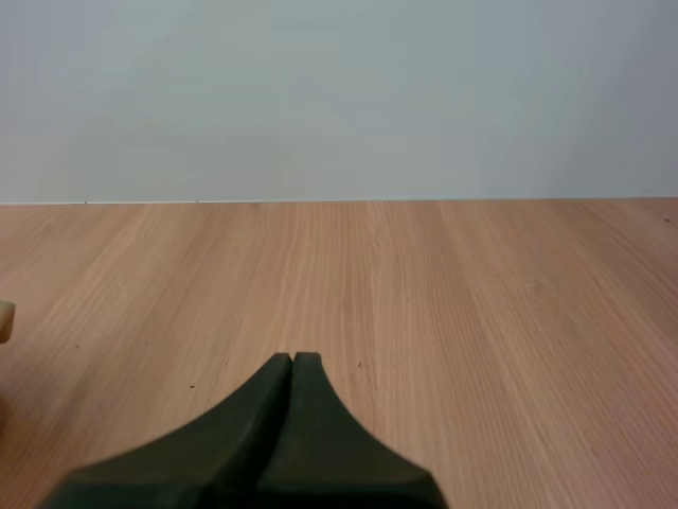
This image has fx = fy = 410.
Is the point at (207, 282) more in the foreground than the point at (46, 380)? Nope
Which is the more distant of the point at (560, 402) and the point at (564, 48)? point at (564, 48)
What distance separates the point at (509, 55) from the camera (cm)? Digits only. 39.9
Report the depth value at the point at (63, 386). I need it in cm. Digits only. 27.3
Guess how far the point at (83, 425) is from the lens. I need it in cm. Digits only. 24.8
